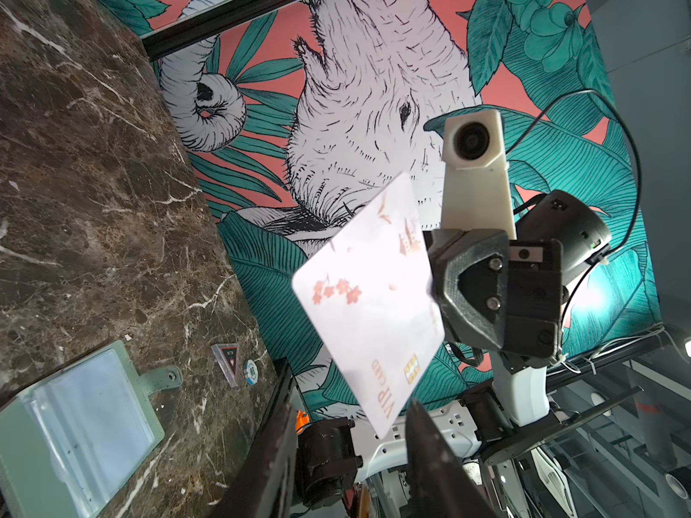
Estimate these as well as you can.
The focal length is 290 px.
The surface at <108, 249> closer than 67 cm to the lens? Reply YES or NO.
YES
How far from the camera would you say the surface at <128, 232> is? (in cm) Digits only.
35.8
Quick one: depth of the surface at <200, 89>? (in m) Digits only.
0.654
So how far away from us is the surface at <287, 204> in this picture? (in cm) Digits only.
68.8
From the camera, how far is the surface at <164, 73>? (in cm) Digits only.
64.8
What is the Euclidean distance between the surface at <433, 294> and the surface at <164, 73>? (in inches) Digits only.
31.5
